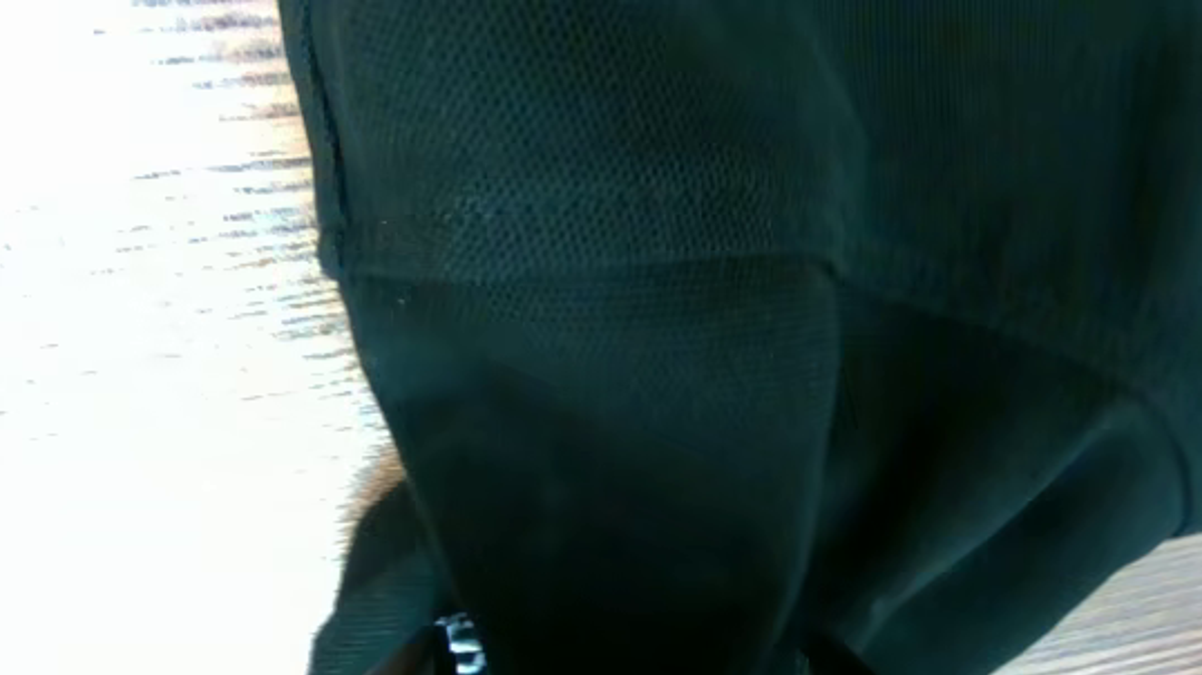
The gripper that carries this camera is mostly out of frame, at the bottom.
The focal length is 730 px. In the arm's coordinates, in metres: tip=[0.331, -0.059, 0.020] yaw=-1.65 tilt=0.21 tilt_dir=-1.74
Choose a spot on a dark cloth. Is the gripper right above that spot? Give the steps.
Dark cloth: at (995, 246)
Where the gripper would land: (618, 641)
Gap right in the picture ≈ 0.063 m
Gap up in the picture ≈ 0.045 m
Picture right, in the arm's axes = (cos(yaw), sin(yaw)) = (cos(-1.65), sin(-1.65)) = (-0.079, -0.997)
Picture up, in the arm's axes = (-sin(yaw), cos(yaw)) = (0.997, -0.079)
Move = gap right · picture right + gap up · picture up = 0.063 · (-0.079, -0.997) + 0.045 · (0.997, -0.079) = (0.040, -0.066) m
Target = tip + move = (0.331, -0.059) + (0.040, -0.066) = (0.371, -0.125) m
Length of the move = √(0.040² + (-0.066)²) = 0.077 m
Lined up (within 0.02 m)? 0.077 ≥ 0.02, so no
